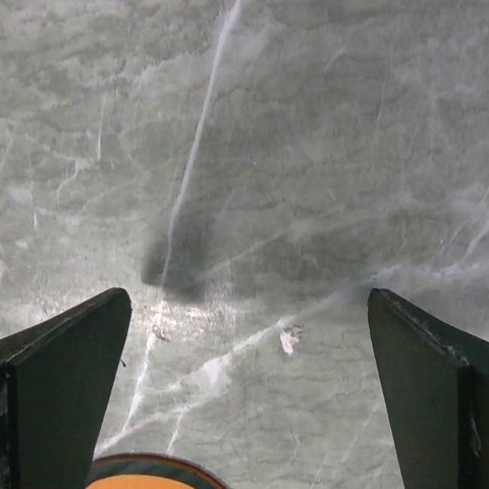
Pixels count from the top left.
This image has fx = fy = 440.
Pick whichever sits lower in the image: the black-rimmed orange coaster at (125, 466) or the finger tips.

In the image, the black-rimmed orange coaster at (125, 466) appears lower than the finger tips.

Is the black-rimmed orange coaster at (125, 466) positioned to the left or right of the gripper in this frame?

To bring the tool in line with the black-rimmed orange coaster at (125, 466), nudge it left.

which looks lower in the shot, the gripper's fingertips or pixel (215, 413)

In the shot, pixel (215, 413) appears lower than the gripper's fingertips.

